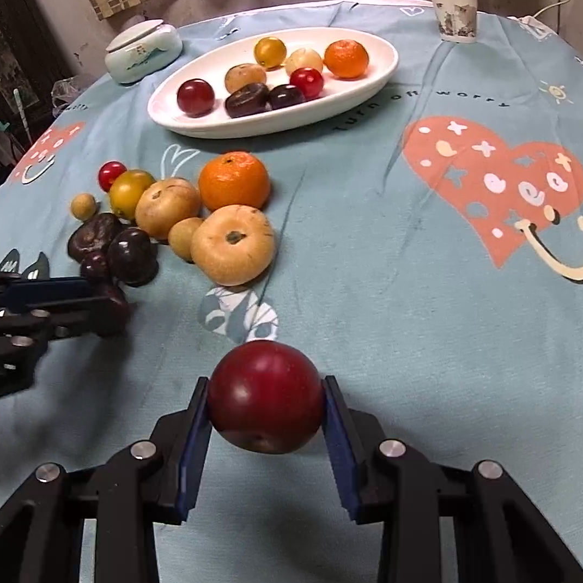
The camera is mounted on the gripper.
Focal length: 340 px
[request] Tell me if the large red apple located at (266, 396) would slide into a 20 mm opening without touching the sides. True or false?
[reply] false
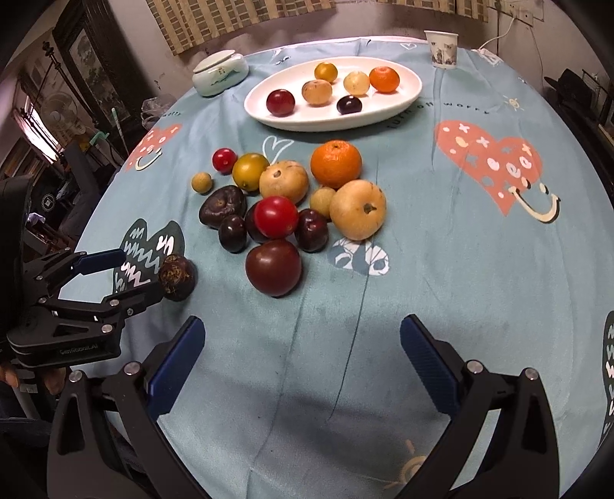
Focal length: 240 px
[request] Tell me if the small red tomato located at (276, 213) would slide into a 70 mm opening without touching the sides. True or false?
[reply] true
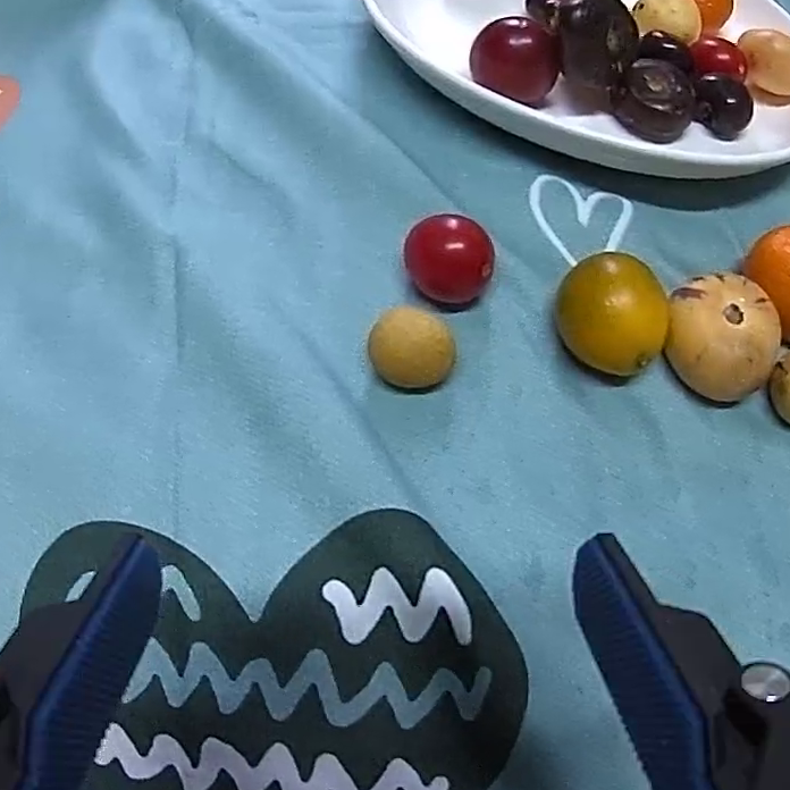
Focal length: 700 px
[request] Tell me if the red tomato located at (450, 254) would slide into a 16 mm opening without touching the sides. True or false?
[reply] false
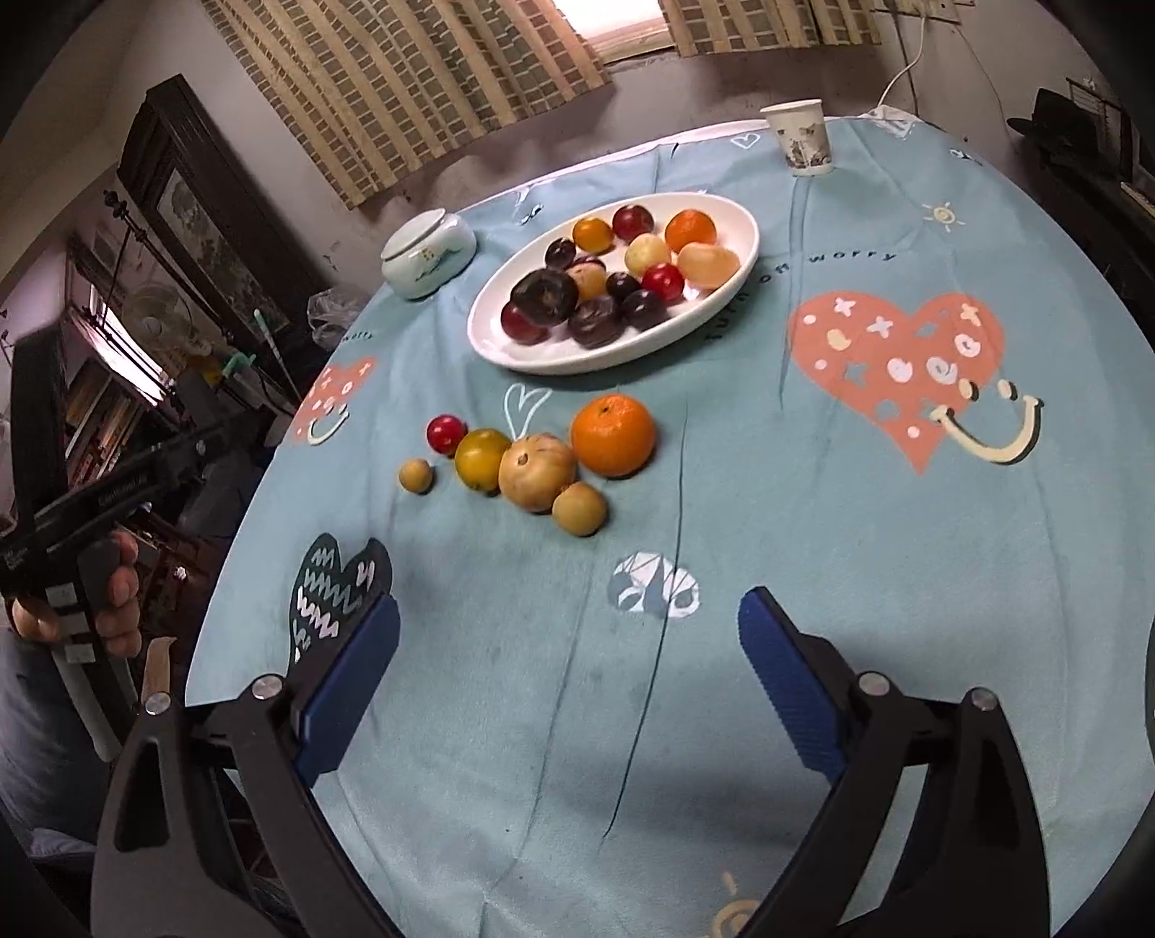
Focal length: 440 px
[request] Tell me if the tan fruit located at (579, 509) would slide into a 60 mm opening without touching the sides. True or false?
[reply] true
